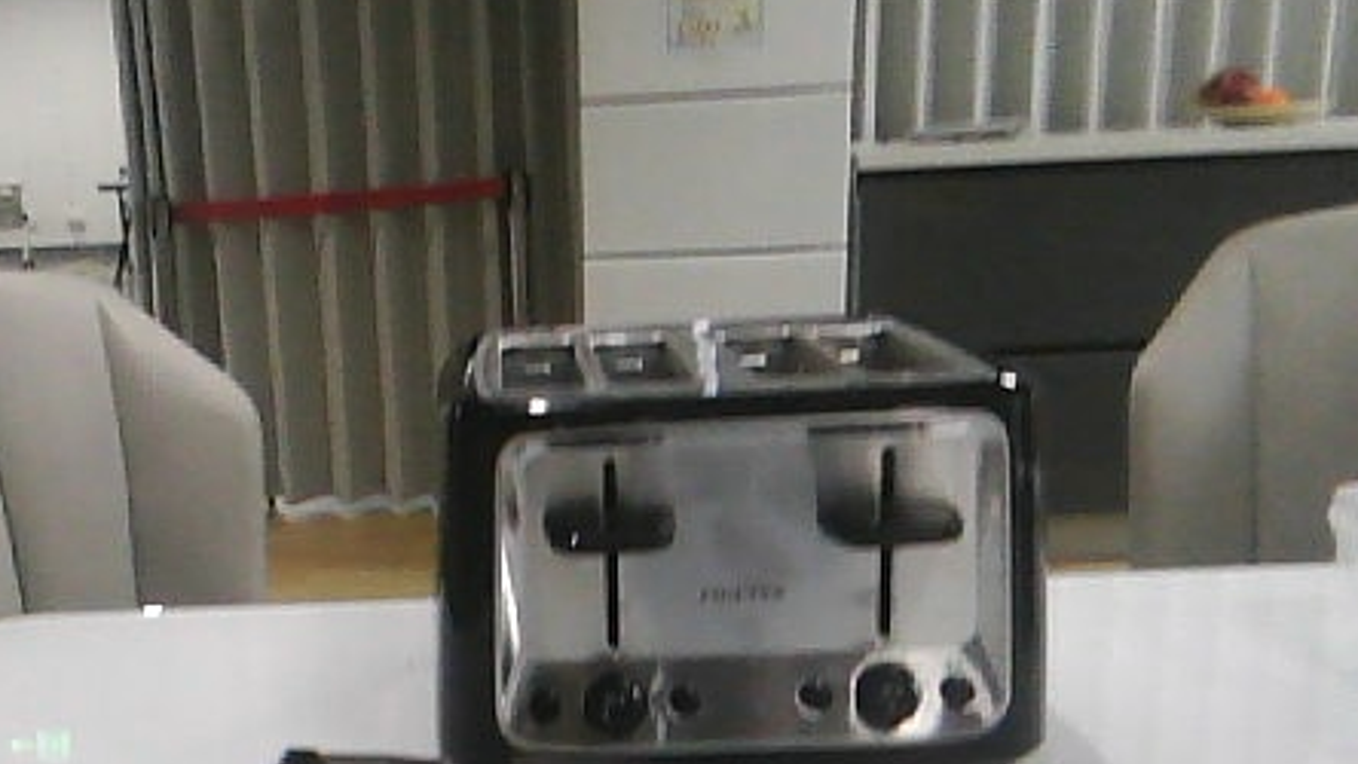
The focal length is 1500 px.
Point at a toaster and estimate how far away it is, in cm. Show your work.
Pixel: (738, 545)
Edges: (441, 545), (1038, 545)
Span in pixels = 1038 - 441 = 597 px
True span: about 24.8 cm
Depth = focal length * true span / span in pixels = 1500 * 24.8 / 597 = 62.3 cm
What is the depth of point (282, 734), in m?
0.738
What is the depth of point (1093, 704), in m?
0.727
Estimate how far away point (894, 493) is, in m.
0.619
